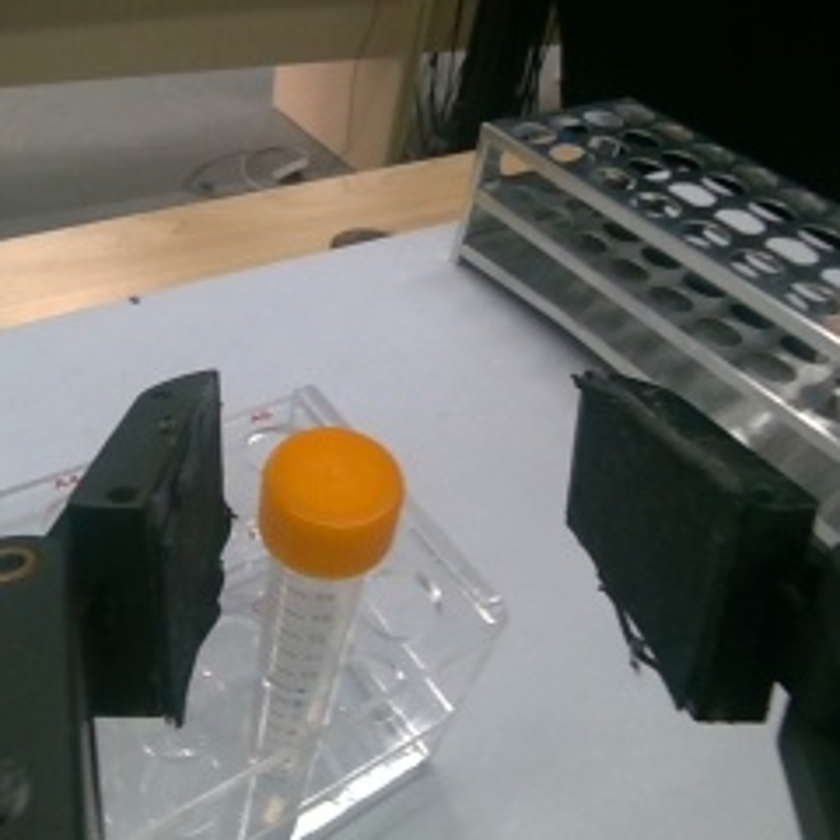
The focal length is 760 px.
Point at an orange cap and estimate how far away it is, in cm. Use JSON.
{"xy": [330, 477], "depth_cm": 10.9}
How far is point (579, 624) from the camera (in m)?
0.24
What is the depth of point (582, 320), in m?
0.33
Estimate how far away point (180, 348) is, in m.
0.32
